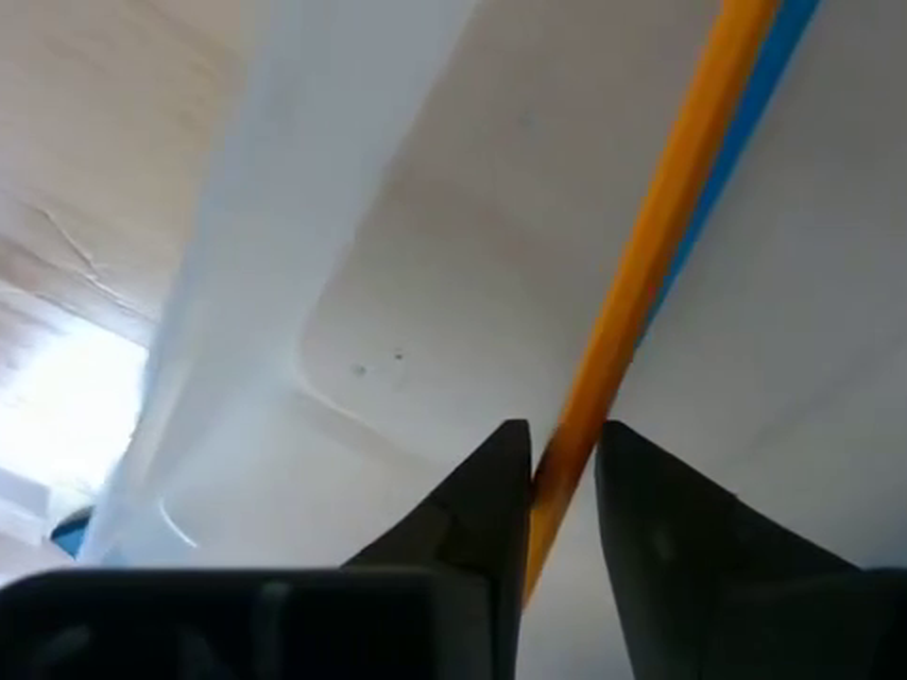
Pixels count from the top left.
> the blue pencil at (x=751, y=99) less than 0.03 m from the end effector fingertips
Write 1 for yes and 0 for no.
0
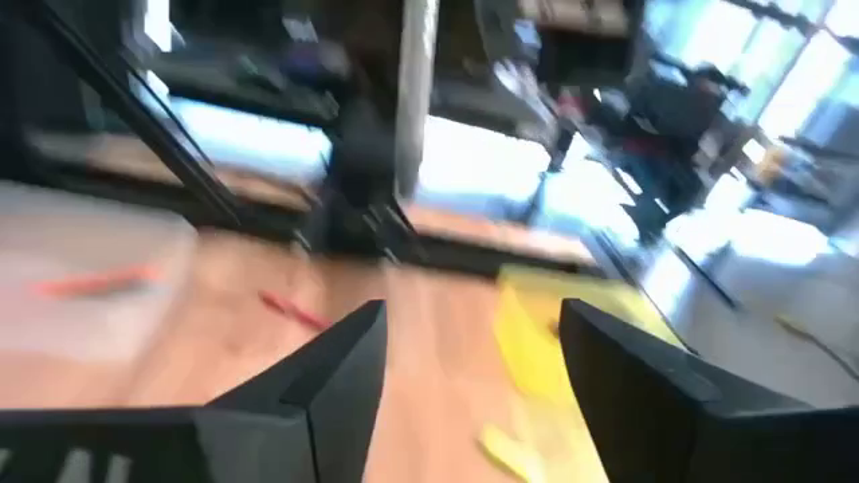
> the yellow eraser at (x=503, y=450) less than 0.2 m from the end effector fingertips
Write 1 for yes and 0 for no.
0
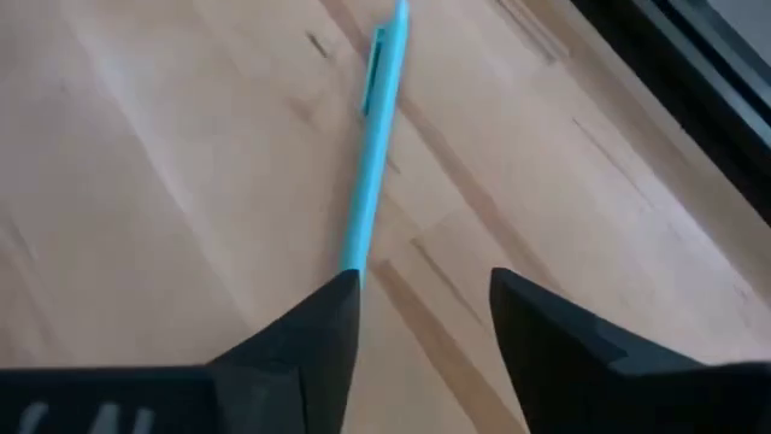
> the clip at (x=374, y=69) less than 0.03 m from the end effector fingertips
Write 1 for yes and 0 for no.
0
